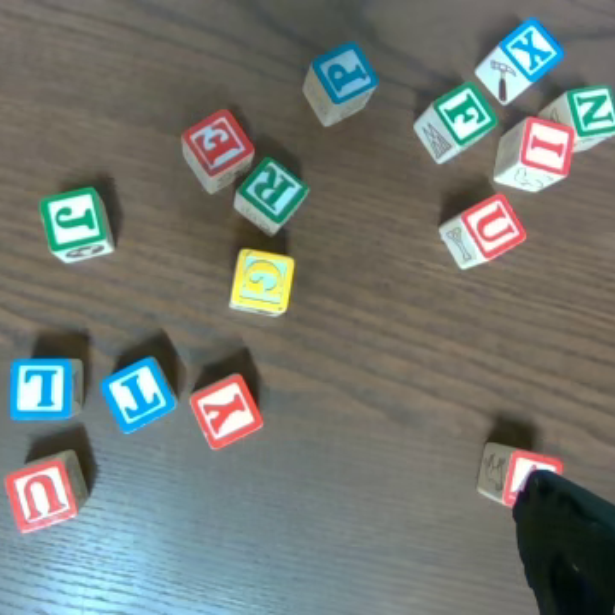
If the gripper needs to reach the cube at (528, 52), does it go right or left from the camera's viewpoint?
right

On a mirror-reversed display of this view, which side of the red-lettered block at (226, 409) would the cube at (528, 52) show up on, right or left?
left

